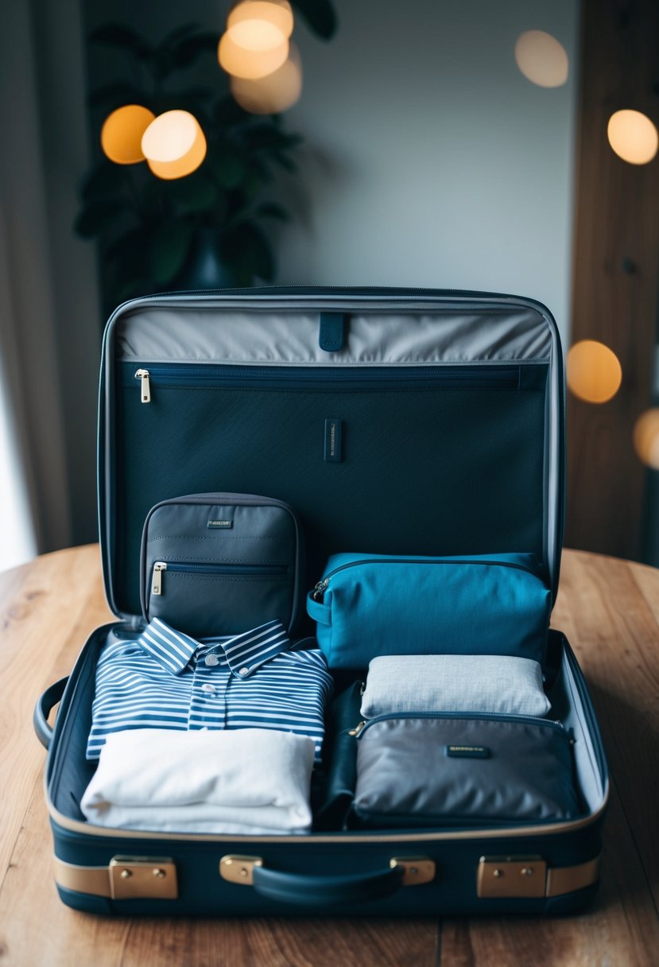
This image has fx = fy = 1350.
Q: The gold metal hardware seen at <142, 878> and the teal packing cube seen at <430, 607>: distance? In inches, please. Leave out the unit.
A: 15.9
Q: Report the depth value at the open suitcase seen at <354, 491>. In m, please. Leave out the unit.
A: 1.452
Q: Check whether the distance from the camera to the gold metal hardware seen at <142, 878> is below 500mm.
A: no
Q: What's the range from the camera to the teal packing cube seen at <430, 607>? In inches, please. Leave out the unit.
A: 52.6
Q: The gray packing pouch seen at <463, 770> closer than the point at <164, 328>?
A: yes
